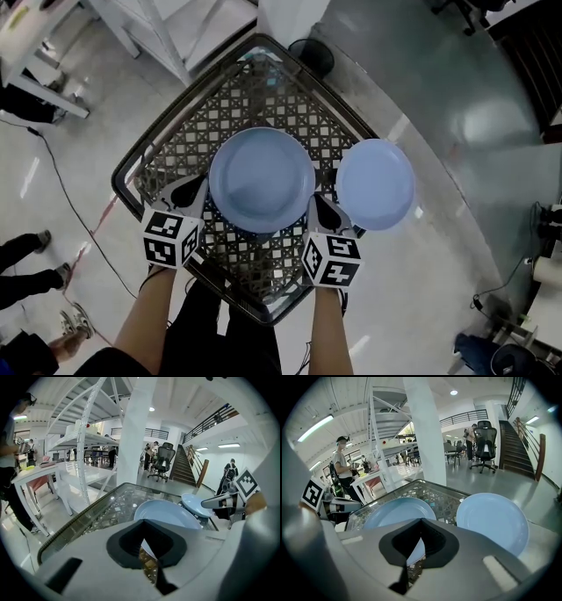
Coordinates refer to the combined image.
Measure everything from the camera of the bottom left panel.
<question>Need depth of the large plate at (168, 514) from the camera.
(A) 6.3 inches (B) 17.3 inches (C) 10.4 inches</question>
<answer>C</answer>
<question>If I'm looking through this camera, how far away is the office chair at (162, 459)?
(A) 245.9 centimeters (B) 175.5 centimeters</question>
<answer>B</answer>
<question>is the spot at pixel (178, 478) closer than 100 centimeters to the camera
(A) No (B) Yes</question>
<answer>A</answer>
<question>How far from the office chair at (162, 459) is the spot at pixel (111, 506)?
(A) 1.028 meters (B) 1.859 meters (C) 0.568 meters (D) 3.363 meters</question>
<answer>B</answer>
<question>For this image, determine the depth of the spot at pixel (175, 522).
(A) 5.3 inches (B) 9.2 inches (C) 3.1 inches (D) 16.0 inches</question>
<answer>B</answer>
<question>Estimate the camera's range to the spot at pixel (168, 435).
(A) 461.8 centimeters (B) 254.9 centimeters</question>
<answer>A</answer>
